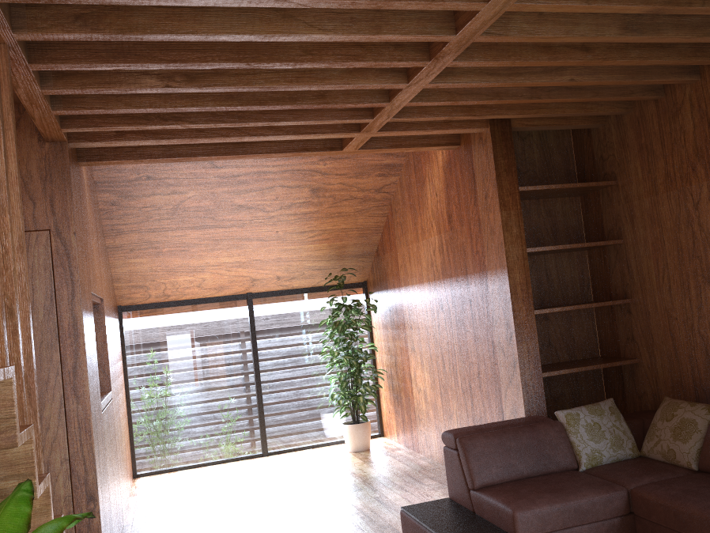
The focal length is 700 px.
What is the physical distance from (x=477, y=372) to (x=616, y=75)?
211cm

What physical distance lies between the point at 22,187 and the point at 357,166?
2734 millimetres

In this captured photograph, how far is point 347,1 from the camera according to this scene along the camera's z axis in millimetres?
2316

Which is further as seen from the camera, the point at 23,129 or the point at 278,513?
the point at 278,513

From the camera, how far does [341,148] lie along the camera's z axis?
14.6 ft

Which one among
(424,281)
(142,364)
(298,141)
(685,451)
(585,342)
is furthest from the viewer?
(142,364)

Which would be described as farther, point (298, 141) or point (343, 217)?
point (343, 217)

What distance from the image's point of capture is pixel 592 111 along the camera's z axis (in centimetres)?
415

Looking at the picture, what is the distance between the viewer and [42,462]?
2.29 m

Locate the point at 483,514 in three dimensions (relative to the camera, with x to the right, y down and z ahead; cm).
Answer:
(64, 123, 346)

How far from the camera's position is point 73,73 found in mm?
2866

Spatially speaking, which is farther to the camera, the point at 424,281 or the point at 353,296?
the point at 353,296

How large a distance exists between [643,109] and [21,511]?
150 inches

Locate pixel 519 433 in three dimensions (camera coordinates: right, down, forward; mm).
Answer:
(881, 898, 3747)

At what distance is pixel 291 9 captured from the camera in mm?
2545

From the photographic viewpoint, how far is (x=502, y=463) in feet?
11.9

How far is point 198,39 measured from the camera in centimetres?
249

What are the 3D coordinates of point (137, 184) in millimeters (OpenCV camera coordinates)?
(-1619, -608, 5242)

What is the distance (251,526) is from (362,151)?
2485mm

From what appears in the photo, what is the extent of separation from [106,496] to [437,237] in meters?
2.80

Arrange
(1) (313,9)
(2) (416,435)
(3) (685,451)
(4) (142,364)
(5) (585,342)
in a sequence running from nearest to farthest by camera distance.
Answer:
1. (1) (313,9)
2. (3) (685,451)
3. (5) (585,342)
4. (2) (416,435)
5. (4) (142,364)

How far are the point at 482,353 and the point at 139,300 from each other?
11.0 ft

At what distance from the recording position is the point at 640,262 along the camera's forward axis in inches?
169
